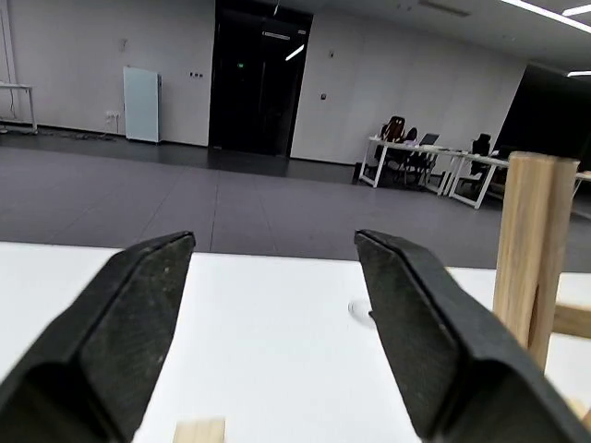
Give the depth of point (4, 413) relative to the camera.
Roughly 1.6 inches.

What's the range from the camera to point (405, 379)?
2.7 inches from the camera.

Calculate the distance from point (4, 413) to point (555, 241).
I'd say 9.7 inches.

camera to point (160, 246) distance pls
Depth: 3.0 inches.

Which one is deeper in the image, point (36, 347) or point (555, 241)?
I'd go with point (555, 241).

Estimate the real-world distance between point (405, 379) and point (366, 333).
Roughly 13.3 inches in a straight line.

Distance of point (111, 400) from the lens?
The camera is 2.2 inches from point (111, 400).

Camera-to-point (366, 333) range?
Roughly 15.0 inches.

